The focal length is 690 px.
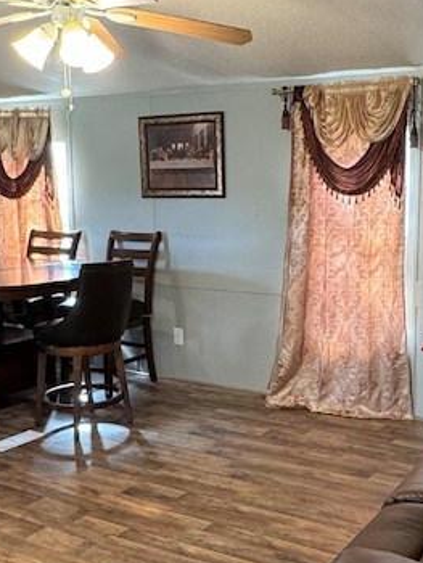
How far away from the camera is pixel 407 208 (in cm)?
411

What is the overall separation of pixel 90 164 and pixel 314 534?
3606mm

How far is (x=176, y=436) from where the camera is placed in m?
4.12

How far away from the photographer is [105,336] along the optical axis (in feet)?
13.5

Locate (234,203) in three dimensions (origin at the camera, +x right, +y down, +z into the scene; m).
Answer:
(0.17, -0.55, 4.85)

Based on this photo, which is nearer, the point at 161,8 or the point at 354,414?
the point at 161,8

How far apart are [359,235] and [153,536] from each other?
2.23 m

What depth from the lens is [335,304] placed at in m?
4.43

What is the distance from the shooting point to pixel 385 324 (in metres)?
4.22

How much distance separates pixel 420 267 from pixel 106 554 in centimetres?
243

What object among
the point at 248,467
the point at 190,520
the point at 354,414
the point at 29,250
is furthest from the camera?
the point at 29,250

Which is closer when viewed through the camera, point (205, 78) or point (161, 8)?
point (161, 8)

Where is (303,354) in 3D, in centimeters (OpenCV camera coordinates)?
(63, 50, 461)

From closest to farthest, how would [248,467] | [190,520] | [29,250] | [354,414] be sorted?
[190,520], [248,467], [354,414], [29,250]

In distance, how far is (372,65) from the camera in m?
3.96

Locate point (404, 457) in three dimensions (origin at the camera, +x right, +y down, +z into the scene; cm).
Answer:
(106, 96, 366)

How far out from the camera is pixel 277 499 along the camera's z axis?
324 cm

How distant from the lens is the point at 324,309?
4.48m

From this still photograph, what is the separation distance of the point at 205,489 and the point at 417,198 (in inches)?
82.7

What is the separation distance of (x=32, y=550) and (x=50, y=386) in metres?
2.15

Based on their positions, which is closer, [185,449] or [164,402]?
[185,449]

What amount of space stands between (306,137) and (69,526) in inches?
106

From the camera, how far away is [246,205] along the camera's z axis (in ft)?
15.7
